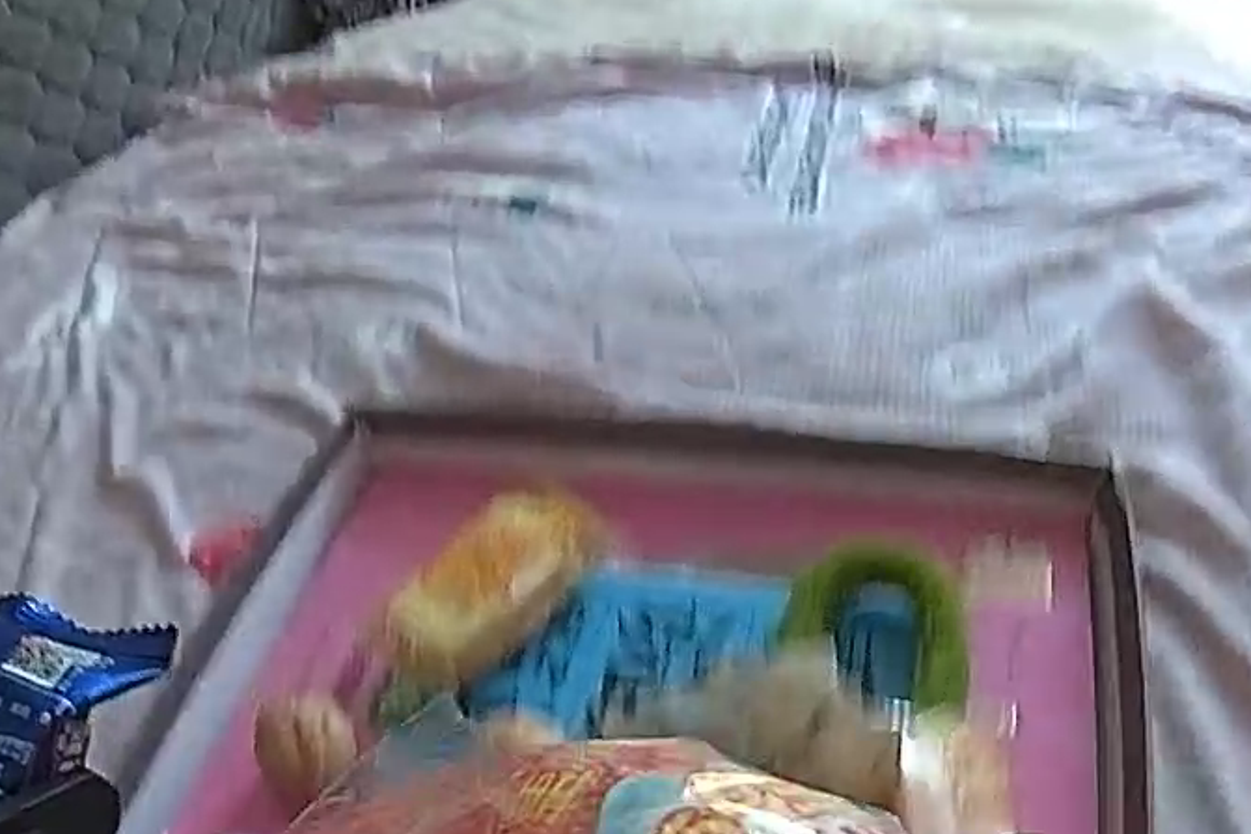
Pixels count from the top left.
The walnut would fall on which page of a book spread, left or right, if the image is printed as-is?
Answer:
left
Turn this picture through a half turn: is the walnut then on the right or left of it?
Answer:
right
